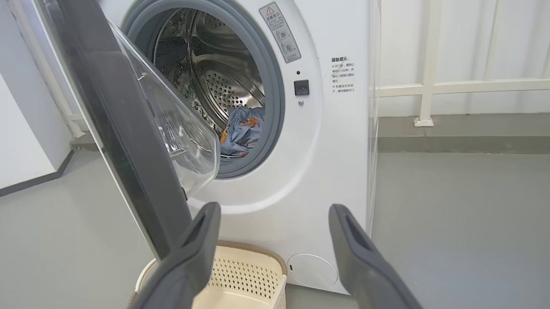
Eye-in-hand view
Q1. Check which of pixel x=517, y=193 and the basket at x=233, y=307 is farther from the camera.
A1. pixel x=517, y=193

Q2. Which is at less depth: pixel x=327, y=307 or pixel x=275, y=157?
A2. pixel x=275, y=157

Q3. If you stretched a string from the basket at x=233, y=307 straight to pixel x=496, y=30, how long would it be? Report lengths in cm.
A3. 122.7

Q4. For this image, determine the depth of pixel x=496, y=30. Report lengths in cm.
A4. 98.4

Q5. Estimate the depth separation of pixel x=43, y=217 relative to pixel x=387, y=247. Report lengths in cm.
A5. 42.1

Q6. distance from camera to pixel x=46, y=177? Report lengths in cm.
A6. 145.4

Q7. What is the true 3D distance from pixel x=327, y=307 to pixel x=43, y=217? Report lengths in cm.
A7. 121.4

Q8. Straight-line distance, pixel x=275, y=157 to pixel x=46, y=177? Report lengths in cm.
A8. 159.8

